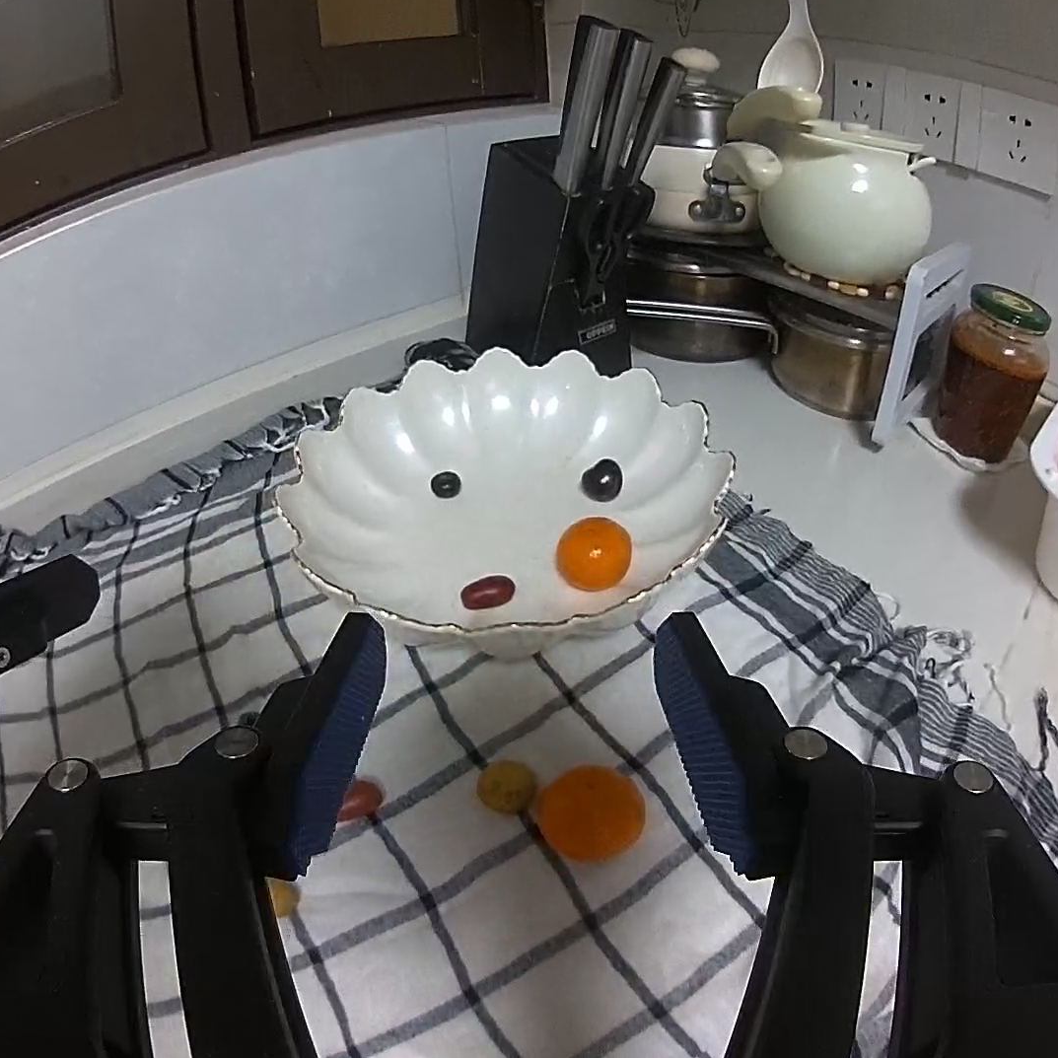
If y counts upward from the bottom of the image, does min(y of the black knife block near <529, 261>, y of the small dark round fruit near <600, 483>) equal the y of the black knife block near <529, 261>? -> no
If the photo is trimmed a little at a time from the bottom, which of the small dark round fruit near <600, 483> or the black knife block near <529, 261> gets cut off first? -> the small dark round fruit
